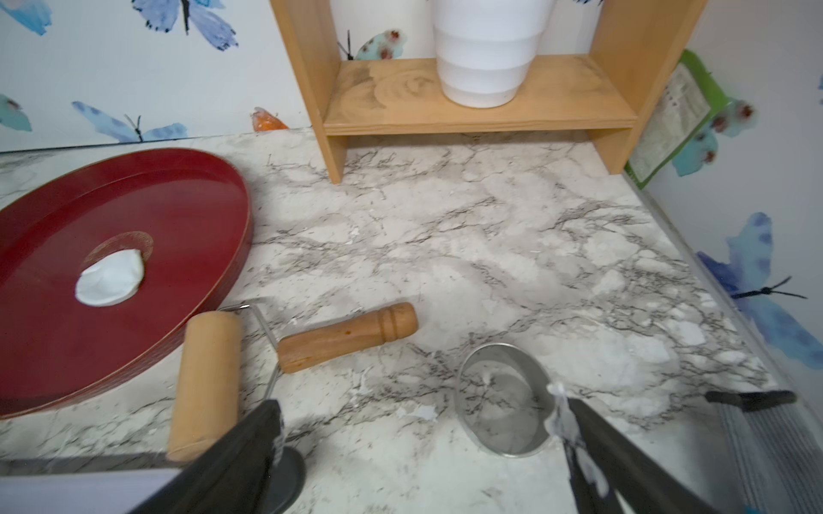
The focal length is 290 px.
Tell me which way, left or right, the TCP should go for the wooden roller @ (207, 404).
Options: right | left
left
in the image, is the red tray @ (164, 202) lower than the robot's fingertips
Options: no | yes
no
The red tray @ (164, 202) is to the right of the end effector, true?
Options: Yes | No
No
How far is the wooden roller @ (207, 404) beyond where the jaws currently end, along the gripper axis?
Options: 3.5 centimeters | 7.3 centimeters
7.3 centimeters
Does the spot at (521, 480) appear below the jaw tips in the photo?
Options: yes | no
yes
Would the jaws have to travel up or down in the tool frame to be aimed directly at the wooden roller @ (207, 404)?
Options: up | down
down
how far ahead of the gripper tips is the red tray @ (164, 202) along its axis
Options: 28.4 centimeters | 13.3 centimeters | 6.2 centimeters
28.4 centimeters
